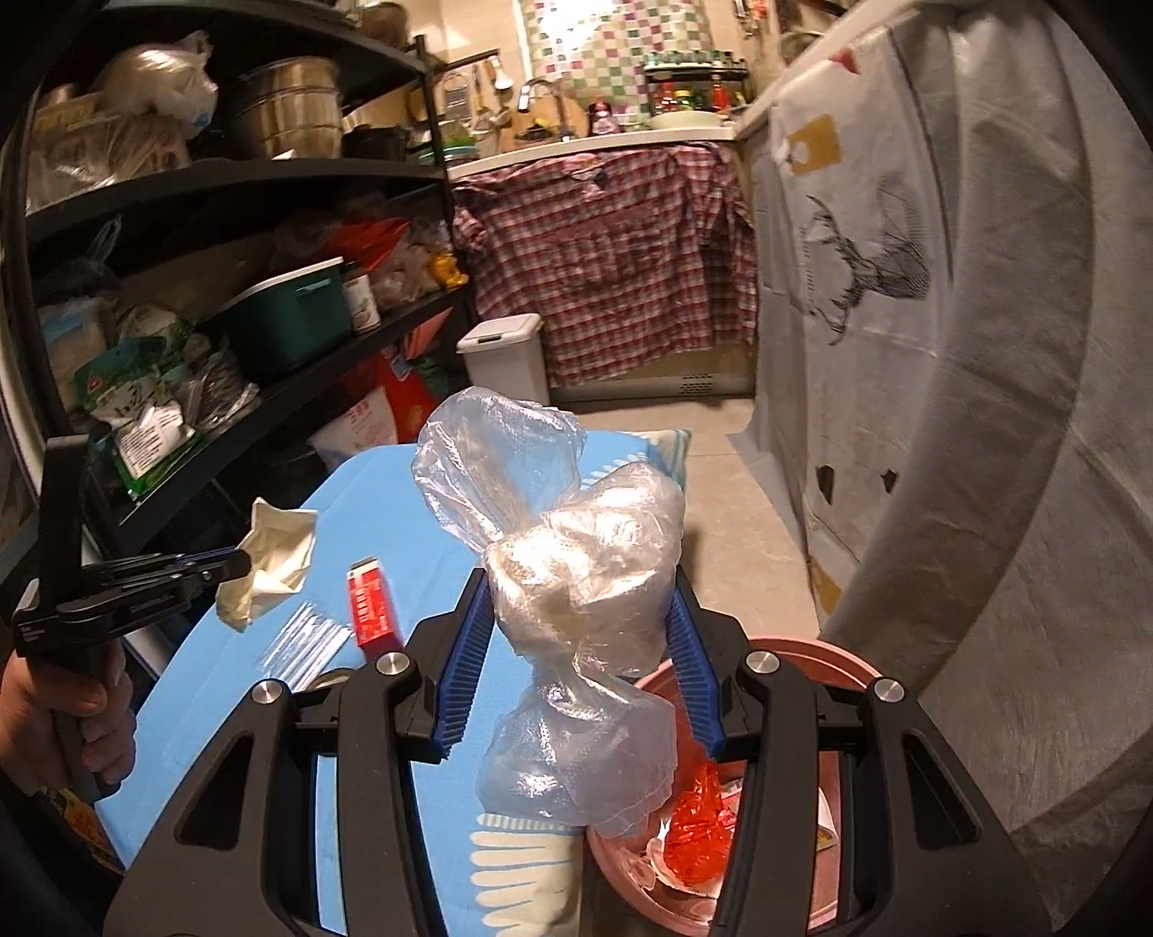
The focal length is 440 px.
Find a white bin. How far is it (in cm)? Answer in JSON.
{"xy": [502, 352], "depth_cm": 108.5}
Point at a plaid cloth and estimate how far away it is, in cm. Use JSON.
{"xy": [630, 249], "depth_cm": 109.0}
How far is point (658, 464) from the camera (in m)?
0.562
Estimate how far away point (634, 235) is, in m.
1.068
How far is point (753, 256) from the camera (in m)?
1.009
